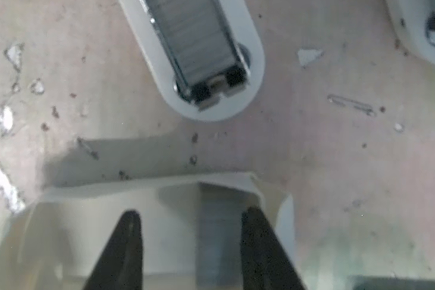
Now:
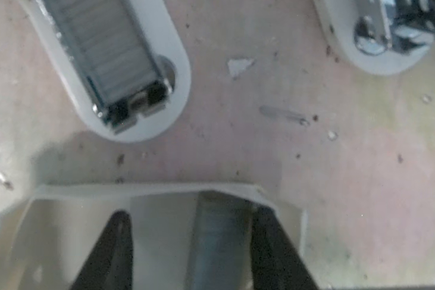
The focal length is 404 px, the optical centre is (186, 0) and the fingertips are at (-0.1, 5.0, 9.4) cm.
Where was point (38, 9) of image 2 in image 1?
out of view
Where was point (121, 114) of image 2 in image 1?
[203, 94]
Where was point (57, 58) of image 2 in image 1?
[144, 41]
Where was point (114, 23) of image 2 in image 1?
[199, 10]
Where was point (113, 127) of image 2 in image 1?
[197, 105]
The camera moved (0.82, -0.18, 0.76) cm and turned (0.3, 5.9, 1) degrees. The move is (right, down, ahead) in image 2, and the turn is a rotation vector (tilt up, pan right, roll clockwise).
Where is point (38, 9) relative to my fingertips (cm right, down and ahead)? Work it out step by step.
Same point in image 1: out of view, so can't triangulate
Estimated depth ~ 8.6 cm
Right of the camera = (x - centre x) * depth / focal length = (38 - 186) * 8.6 / 404 = -3.2 cm
Down from the camera = (y - centre y) * depth / focal length = (9 - 0) * 8.6 / 404 = 0.2 cm
Offset = (right, down, depth) - fingertips = (-3.2, 0.2, 8.6) - (-0.1, 5.0, 9.4) = (-3.1, -4.8, -0.8) cm
Between the fingers? no
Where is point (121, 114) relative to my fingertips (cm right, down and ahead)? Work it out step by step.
Same point in image 1: (203, 94)
Lens distortion: small
Without the rotation = (203, 94) rotated by (-0.3, -5.9, -1) degrees = (163, 96)
Disparity in x = 163 - 121 = 42 px
Pixels from centre = 163 - 186 = -23 px
Depth = (focal length * move right - pixels from centre * move ahead) / disparity = (404 * 0.82 - (-23) * 0.76) / 42 = (331.28 - (-17.48)) / 42 = 348.76 / 42 = 8.3 cm
Right of the camera = (x - centre x) * depth / focal length = (121 - 186) * 8.3 / 404 = -1.3 cm
Down from the camera = (y - centre y) * depth / focal length = (114 - 0) * 8.3 / 404 = 2.3 cm
Offset = (right, down, depth) - fingertips = (-1.3, 2.3, 8.3) - (-0.1, 5.0, 9.4) = (-1.2, -2.7, -1.1) cm
Between the fingers? no
